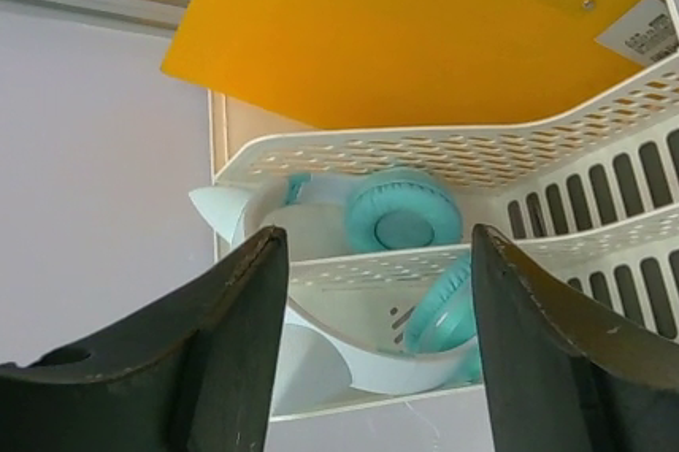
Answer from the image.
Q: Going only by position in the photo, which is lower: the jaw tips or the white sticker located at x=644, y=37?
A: the jaw tips
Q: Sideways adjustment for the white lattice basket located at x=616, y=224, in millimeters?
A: right: 144
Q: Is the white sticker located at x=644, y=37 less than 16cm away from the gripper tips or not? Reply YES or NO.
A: NO
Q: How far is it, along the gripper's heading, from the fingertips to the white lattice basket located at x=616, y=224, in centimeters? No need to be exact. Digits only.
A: 13
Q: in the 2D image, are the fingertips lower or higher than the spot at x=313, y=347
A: higher
